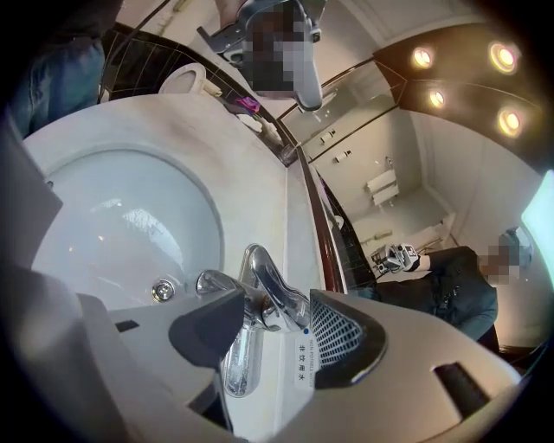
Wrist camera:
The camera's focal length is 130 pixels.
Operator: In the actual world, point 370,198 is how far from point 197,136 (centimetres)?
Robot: 177.3 centimetres.
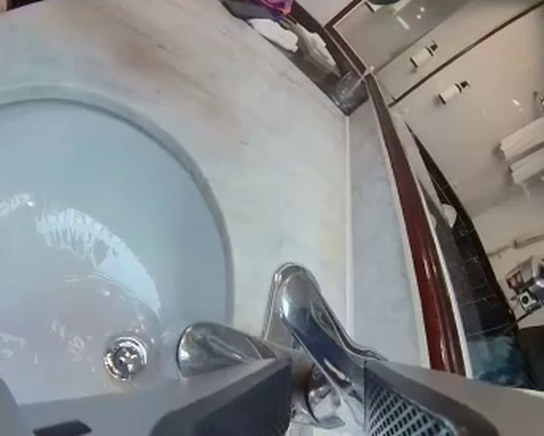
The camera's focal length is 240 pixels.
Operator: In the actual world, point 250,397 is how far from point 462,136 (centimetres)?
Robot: 156.9 centimetres.
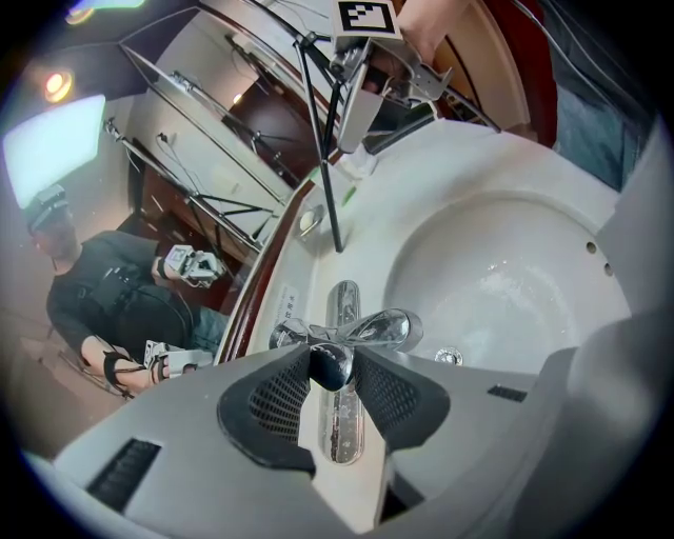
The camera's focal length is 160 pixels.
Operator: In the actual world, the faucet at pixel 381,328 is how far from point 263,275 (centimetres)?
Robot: 21.6 centimetres.
